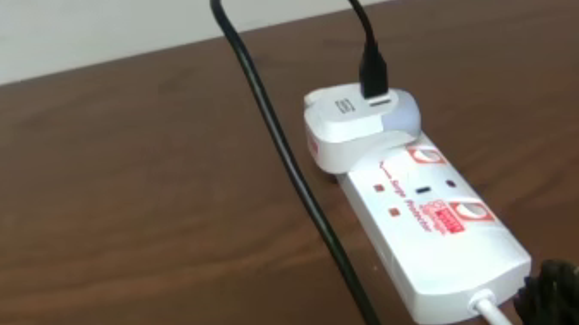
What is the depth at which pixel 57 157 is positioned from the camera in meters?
0.450

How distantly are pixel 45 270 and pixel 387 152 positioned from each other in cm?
22.6

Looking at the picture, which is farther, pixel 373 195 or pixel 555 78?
pixel 555 78

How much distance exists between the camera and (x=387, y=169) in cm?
34.6

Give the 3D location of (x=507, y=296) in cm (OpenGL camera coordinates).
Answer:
(10.4, -6.4, -28.5)

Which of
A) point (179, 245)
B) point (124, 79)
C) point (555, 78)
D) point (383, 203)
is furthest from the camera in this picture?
point (124, 79)

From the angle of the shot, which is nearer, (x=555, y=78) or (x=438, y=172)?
(x=438, y=172)

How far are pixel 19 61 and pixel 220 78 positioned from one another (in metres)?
0.233

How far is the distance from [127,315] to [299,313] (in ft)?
0.312

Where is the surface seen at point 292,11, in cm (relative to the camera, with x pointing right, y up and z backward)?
(0.3, 17.0, -62.0)

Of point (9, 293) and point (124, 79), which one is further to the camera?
point (124, 79)

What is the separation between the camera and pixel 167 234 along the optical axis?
35.8 centimetres

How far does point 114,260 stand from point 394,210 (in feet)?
0.565

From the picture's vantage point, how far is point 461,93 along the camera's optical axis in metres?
0.458

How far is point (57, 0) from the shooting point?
0.548 m

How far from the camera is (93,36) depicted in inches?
22.79

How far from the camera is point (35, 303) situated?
1.058ft

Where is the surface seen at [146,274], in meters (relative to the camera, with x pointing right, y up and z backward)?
(-0.086, -0.066, -0.332)

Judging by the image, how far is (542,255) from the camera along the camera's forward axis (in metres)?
0.317

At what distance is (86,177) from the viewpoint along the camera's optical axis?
16.50 inches

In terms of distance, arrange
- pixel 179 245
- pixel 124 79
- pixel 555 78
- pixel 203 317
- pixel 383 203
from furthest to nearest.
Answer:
pixel 124 79
pixel 555 78
pixel 179 245
pixel 383 203
pixel 203 317

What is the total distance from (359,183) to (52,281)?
19.7 cm

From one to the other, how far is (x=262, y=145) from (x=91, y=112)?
0.597ft
